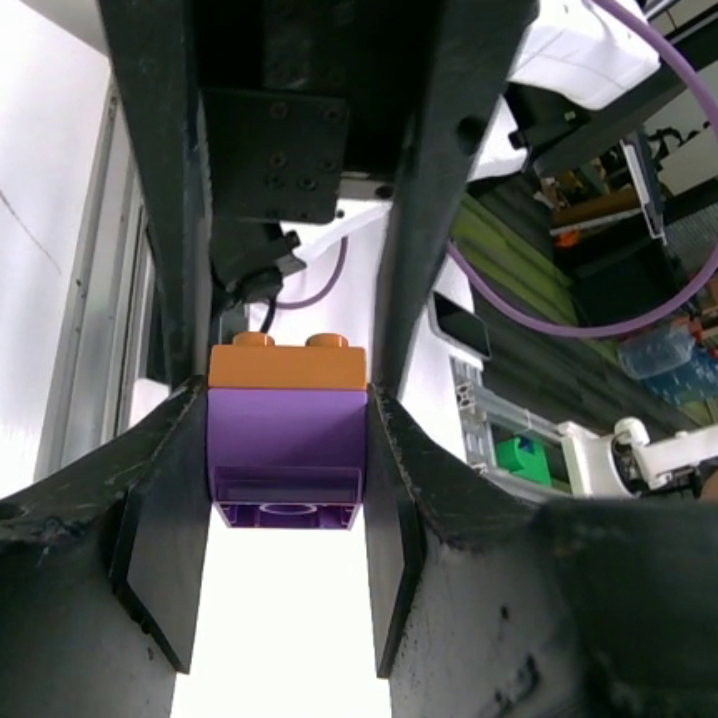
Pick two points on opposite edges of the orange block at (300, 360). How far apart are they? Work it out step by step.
Physical size: about 3.2 cm
Opposite edges: (210, 360), (365, 360)
Size in the image = 365 - 210 = 155 px
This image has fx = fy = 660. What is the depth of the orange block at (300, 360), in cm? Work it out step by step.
Distance = focal length * physical size / size in the image = 660 * 3.2 / 155 = 13.6 cm
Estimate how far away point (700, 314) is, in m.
4.325
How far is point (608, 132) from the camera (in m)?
0.459
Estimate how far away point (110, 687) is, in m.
0.076
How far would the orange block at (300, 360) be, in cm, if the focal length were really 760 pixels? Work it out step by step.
Distance = focal length * physical size / size in the image = 760 * 3.2 / 155 = 15.7 cm
